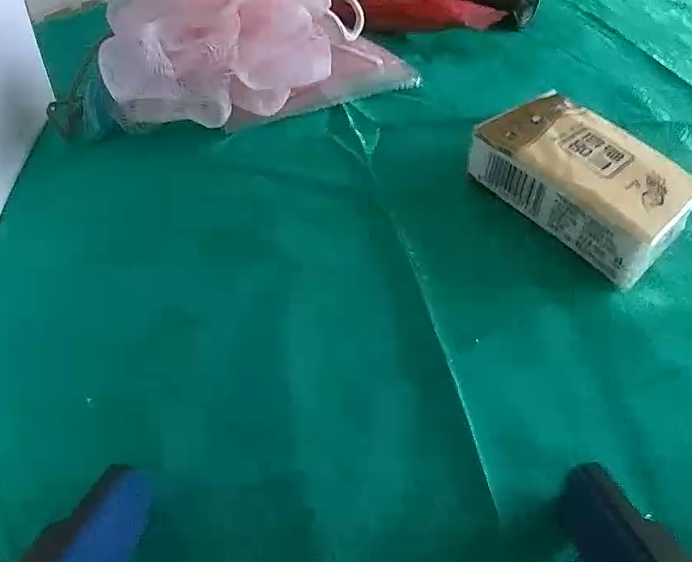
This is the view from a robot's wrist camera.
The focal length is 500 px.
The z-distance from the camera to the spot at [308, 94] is 216 millimeters.
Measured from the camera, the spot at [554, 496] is 104 millimeters away.
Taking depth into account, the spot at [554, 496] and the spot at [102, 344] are 132 millimeters apart.
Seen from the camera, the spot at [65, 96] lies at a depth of 257 millimeters.
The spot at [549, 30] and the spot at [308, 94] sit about 207 millimeters from each other.
